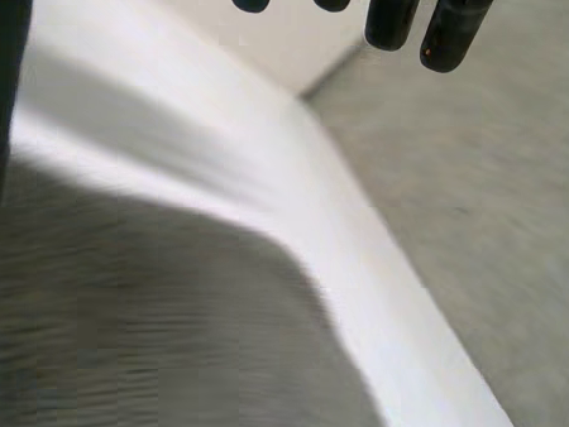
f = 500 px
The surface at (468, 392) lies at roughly 55.9 centimeters from the camera.
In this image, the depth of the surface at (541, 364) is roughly 60.9 centimeters.
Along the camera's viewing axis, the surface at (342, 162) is 82.7 centimeters out.
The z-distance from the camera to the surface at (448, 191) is 72.5 centimeters.
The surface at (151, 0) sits 63.6 centimeters from the camera.
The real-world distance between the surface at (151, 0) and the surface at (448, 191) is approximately 48.7 centimeters.
